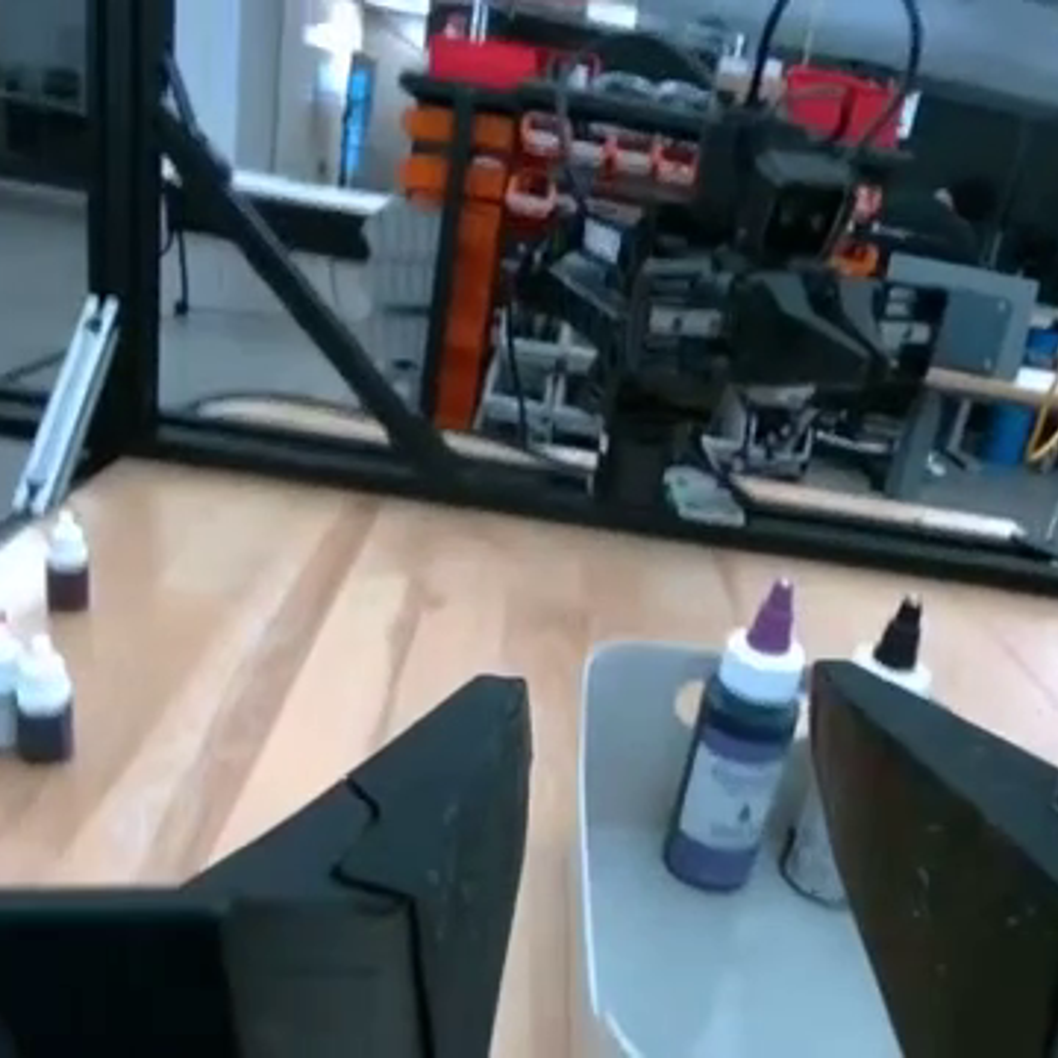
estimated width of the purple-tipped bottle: 3.2 centimetres
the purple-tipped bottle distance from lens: 32.5 centimetres
